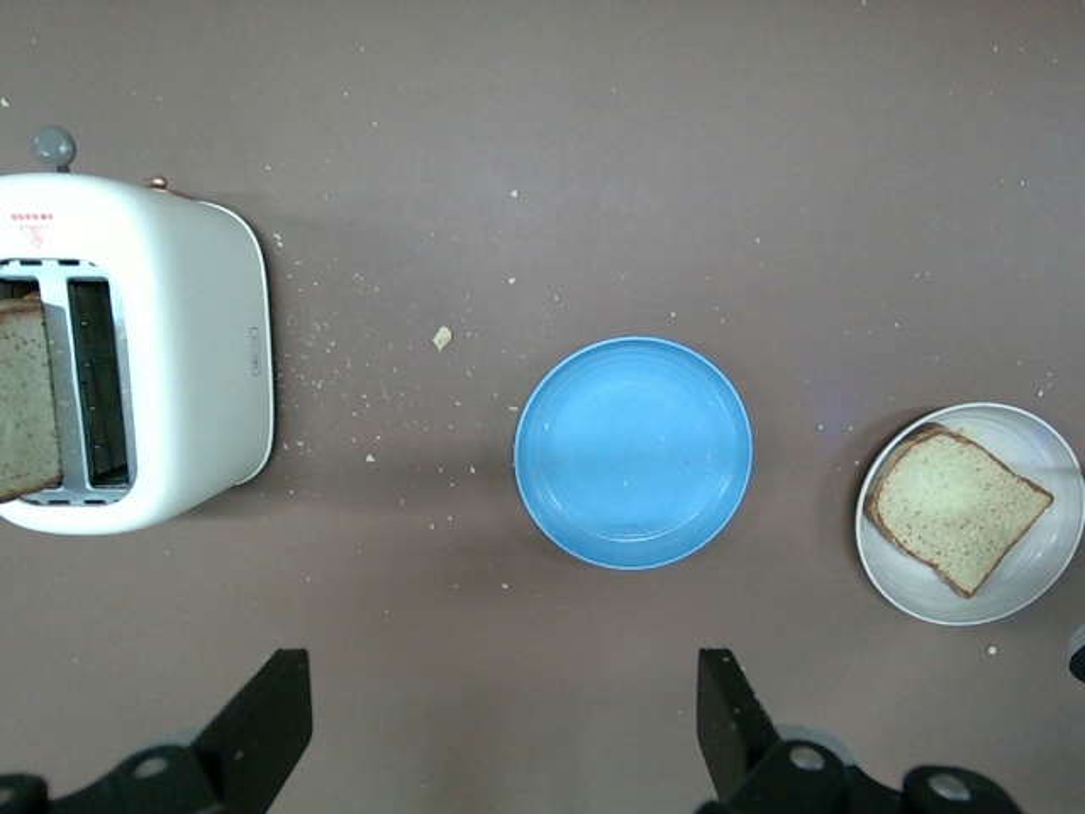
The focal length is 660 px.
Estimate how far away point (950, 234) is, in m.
0.54
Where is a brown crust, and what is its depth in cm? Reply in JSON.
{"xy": [928, 431], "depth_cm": 55.2}
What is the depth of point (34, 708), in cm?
60.1
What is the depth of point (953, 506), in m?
0.56
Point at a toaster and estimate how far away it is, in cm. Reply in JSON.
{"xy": [148, 278], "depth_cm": 38.6}
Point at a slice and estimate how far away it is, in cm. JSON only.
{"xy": [946, 501], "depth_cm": 55.7}
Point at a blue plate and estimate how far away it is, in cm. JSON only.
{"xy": [634, 440], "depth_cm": 56.2}
